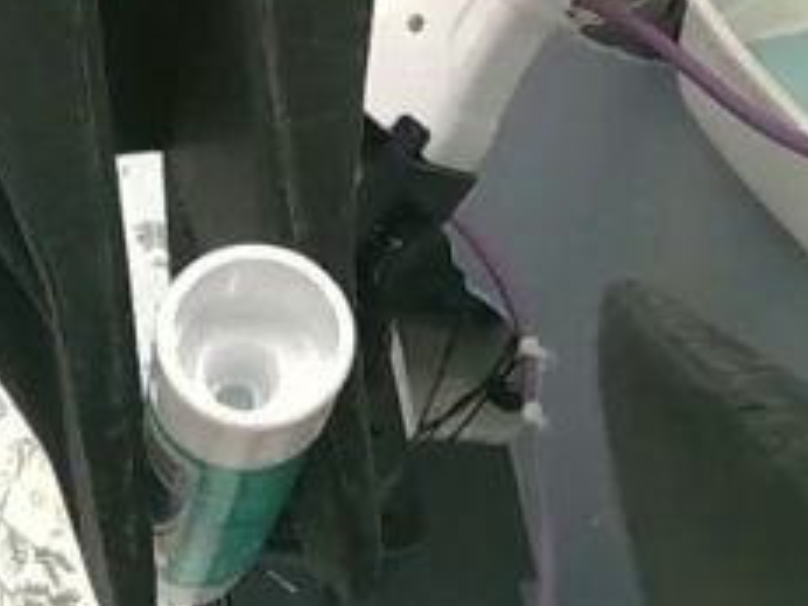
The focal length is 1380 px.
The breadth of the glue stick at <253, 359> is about 1.7 centimeters.
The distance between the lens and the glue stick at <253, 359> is 13.9 centimeters.
